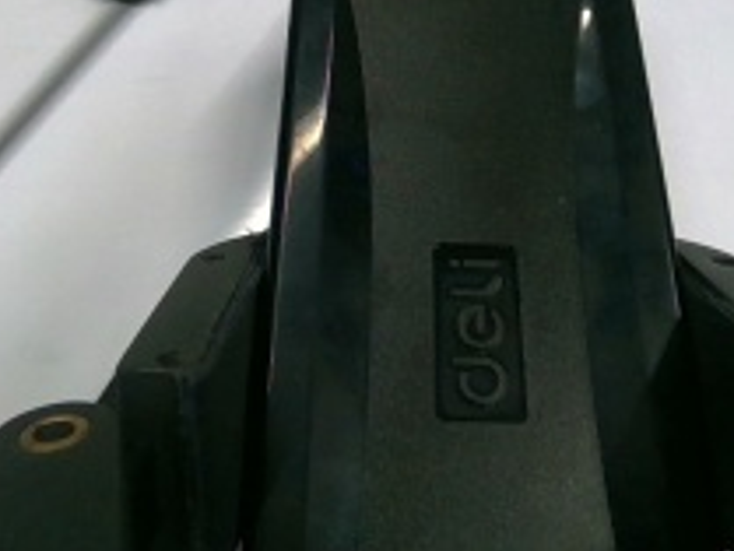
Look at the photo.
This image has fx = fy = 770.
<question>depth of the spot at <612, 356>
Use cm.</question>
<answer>7.8 centimeters</answer>
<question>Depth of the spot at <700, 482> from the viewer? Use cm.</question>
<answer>7.4 centimeters</answer>
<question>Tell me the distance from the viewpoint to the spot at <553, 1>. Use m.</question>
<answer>0.096 meters</answer>
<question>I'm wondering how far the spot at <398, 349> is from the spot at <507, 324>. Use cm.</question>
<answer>1.2 centimeters</answer>
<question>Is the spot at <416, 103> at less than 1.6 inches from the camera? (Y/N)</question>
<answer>N</answer>
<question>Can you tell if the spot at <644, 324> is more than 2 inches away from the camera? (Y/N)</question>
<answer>Y</answer>
